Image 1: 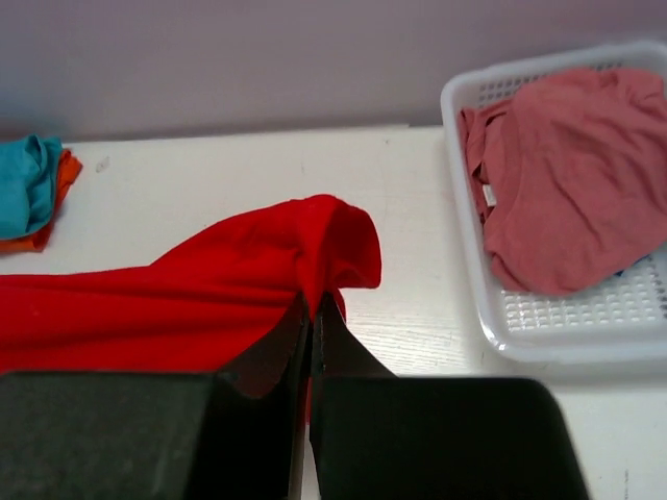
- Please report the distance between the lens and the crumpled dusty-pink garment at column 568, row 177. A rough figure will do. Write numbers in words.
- forty-three centimetres
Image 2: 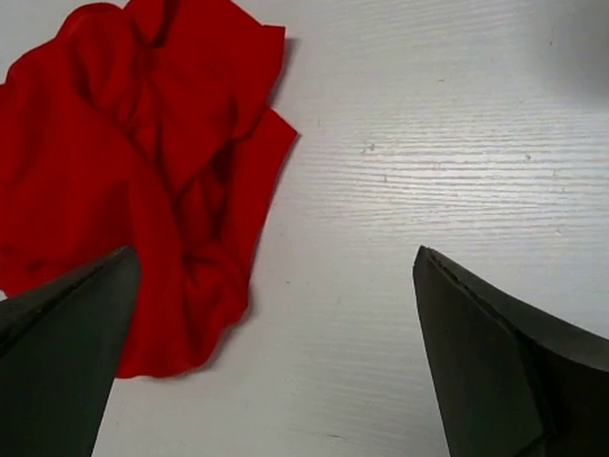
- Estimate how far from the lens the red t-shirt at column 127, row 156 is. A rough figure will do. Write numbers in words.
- thirty centimetres
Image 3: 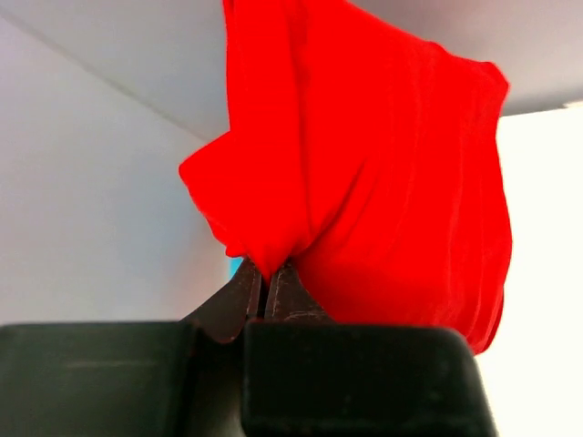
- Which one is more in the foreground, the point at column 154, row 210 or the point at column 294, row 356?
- the point at column 294, row 356
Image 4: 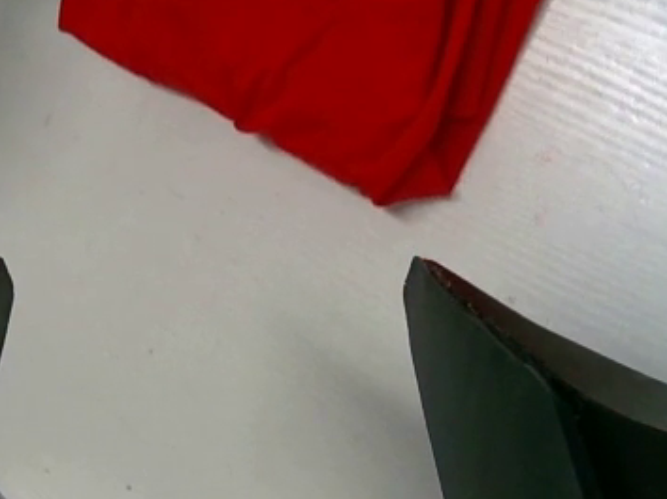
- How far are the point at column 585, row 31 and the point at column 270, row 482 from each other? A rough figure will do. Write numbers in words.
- twenty-two centimetres
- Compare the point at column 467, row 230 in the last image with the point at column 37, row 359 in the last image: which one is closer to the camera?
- the point at column 467, row 230 in the last image
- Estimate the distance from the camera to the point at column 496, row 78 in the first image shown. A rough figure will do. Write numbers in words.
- forty-nine centimetres
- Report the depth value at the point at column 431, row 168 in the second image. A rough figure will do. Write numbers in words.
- thirty centimetres
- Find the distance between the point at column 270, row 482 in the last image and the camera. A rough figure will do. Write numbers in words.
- thirty-three centimetres
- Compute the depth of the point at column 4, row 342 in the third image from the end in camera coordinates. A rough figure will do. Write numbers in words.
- eight centimetres
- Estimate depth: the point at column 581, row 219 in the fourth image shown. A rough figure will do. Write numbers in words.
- twenty-seven centimetres
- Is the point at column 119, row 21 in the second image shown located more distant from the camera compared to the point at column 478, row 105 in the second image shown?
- yes
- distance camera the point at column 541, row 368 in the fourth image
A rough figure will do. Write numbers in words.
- ten centimetres
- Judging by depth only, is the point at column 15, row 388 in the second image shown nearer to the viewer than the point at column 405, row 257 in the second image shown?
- yes
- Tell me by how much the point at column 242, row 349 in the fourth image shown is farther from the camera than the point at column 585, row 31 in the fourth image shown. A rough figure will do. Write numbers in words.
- seven centimetres
